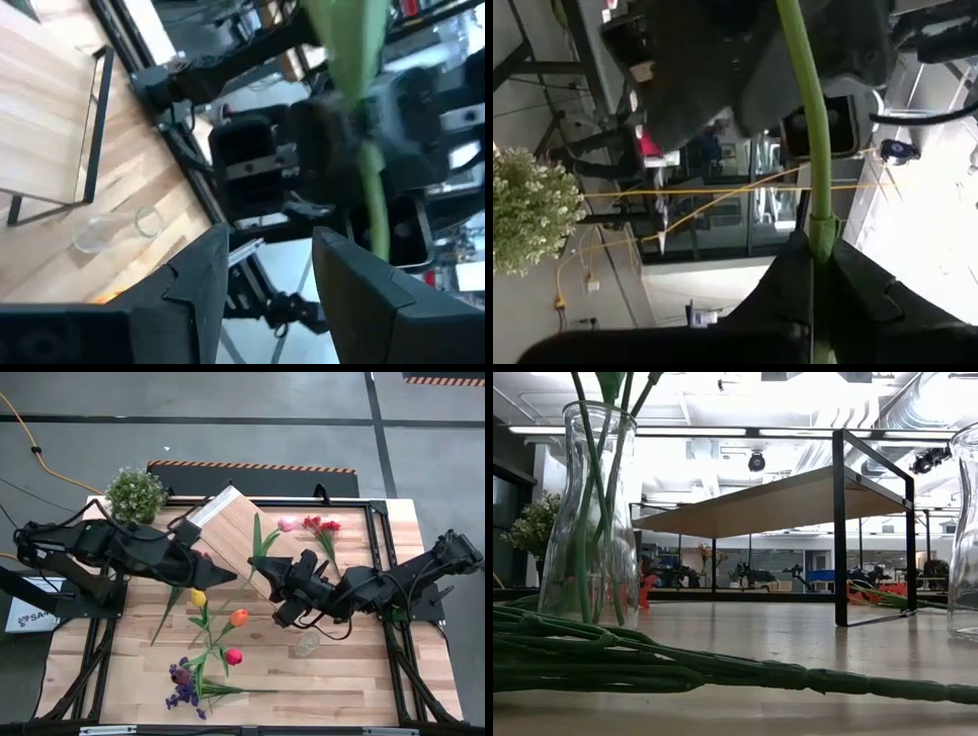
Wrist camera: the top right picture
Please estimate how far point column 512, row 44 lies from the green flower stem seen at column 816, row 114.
290.9 centimeters
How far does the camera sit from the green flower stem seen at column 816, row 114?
8.6 centimeters
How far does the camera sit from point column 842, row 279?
7.4 centimeters
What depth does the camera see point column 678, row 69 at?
13.3 centimeters
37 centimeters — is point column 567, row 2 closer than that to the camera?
No
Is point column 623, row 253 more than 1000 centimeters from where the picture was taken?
No
